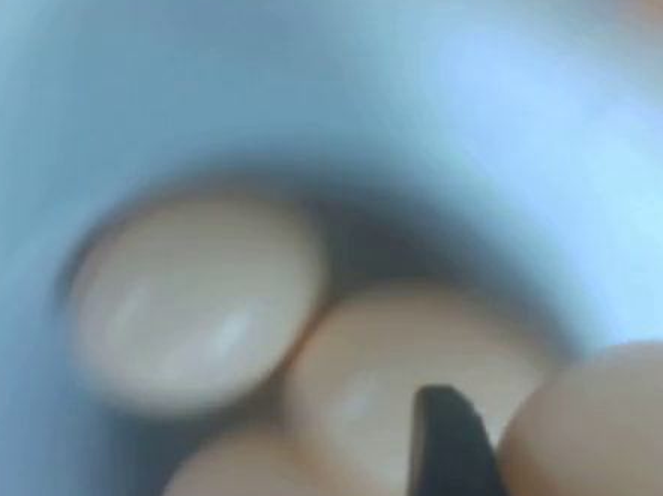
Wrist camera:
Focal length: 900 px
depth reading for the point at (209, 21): 20cm
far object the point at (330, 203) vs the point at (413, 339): the point at (330, 203)
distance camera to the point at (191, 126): 20cm
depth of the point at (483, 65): 20cm
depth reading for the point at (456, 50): 20cm
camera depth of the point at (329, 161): 21cm
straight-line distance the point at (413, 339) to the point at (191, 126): 7cm
